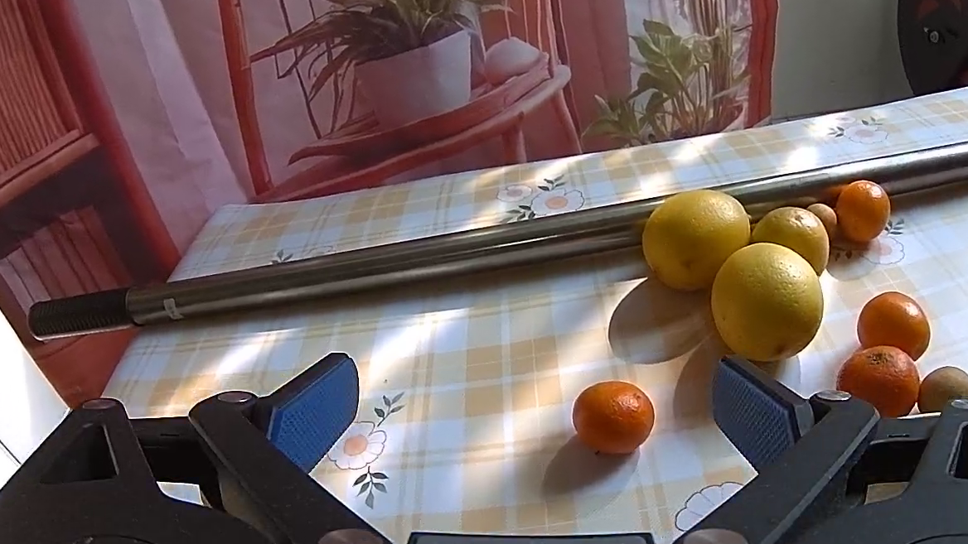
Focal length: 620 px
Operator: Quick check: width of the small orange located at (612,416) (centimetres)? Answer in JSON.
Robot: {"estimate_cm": 3.5}
